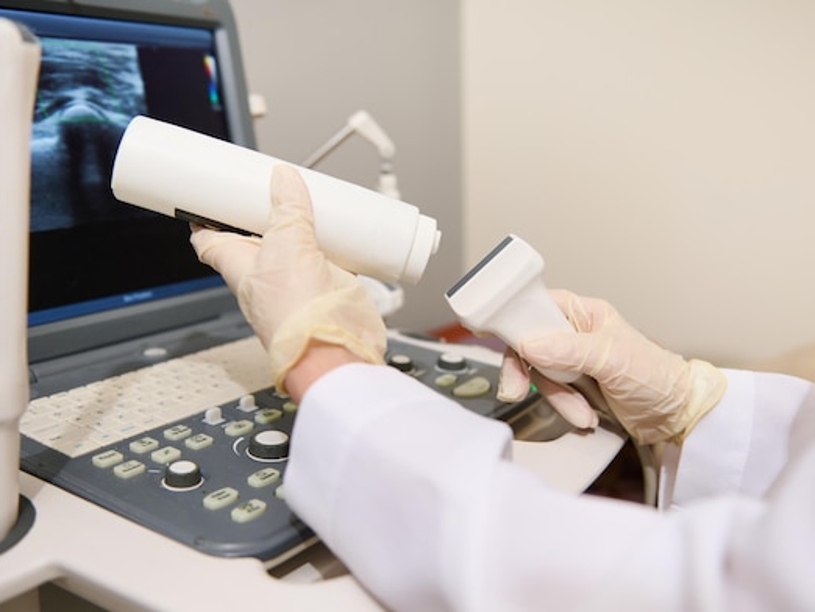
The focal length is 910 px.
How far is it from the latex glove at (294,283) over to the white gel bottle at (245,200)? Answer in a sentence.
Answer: A straight line from the latex glove at (294,283) to the white gel bottle at (245,200) would be 74 mm long.
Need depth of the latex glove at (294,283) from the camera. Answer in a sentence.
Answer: The latex glove at (294,283) sits 513 mm from the camera.
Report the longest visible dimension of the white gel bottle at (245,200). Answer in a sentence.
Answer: The length of the white gel bottle at (245,200) is about 203 mm.
